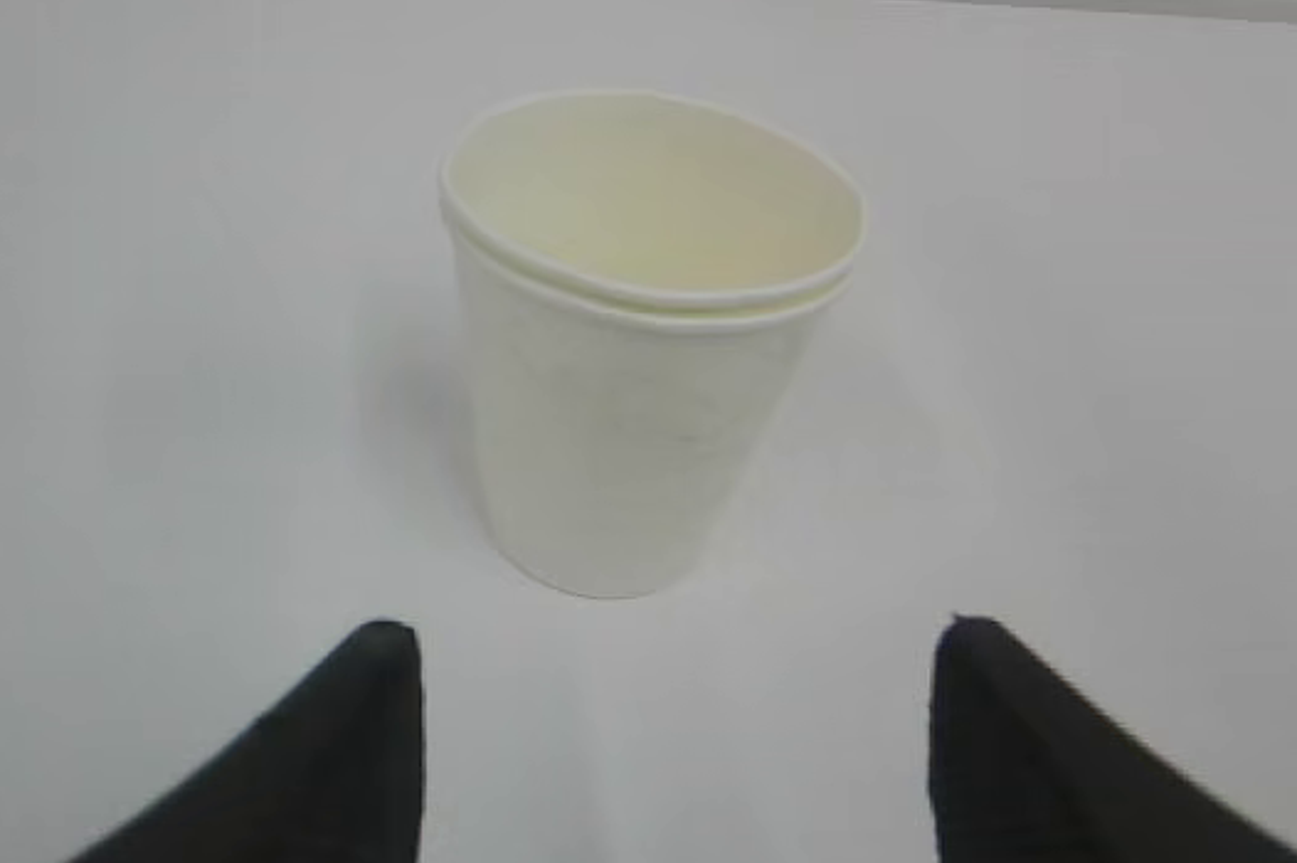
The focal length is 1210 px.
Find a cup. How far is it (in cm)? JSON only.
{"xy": [652, 247], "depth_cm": 25.6}
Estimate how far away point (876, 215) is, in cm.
37.7
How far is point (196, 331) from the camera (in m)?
0.289
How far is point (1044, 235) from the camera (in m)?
0.384
